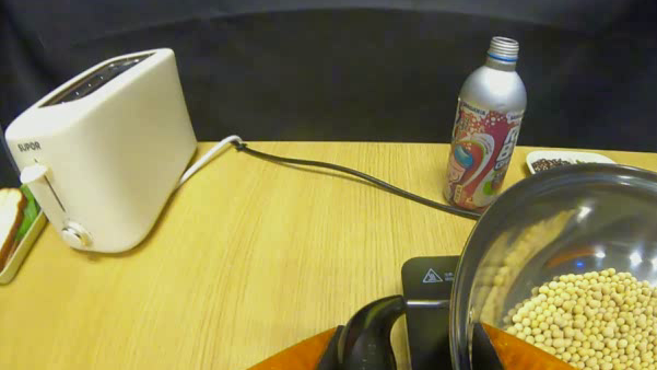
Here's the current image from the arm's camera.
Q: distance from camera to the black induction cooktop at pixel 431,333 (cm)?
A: Somewhere near 16.6 centimeters.
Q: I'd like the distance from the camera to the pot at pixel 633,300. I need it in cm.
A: Its depth is about 14.6 centimeters.
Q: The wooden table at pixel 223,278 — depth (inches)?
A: I'd estimate 10.9 inches.
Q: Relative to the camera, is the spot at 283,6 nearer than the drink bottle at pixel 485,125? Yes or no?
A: No.
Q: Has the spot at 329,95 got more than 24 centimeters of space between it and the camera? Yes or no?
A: Yes.
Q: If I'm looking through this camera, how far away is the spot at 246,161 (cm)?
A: About 41.6 centimeters from the camera.
